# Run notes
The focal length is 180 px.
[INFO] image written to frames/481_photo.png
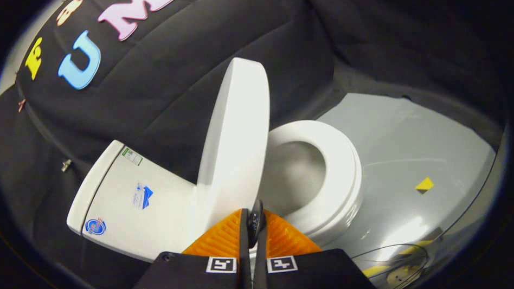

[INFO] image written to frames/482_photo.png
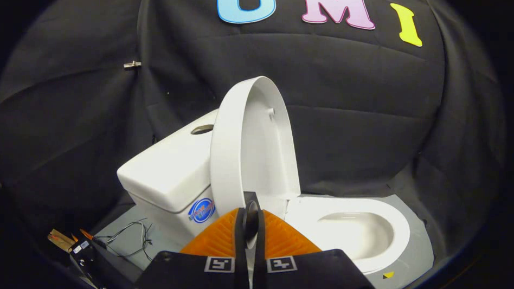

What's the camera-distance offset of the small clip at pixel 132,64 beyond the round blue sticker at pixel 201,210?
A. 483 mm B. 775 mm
A. 483 mm
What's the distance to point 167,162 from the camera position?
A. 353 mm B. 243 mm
B. 243 mm
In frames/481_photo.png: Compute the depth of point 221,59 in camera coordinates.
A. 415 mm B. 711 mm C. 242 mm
B. 711 mm
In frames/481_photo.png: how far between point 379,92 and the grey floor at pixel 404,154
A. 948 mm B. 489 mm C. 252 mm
B. 489 mm
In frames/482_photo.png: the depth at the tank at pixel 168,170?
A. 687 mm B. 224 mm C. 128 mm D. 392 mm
B. 224 mm
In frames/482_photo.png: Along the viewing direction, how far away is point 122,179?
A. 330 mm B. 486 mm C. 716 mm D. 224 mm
D. 224 mm
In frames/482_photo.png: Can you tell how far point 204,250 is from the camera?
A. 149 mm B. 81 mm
B. 81 mm
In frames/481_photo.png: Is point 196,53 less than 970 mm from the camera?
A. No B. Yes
B. Yes
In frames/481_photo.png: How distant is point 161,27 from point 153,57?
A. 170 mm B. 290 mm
A. 170 mm
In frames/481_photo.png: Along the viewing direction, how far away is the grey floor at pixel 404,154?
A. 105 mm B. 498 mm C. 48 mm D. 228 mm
B. 498 mm
